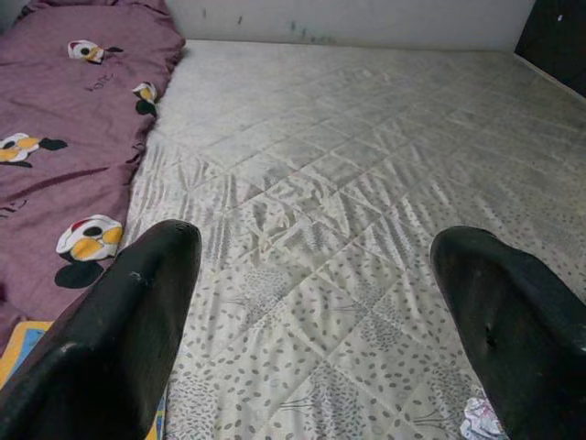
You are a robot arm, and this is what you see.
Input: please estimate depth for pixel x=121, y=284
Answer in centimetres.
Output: 6.6
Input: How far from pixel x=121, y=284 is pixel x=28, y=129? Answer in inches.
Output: 34.4
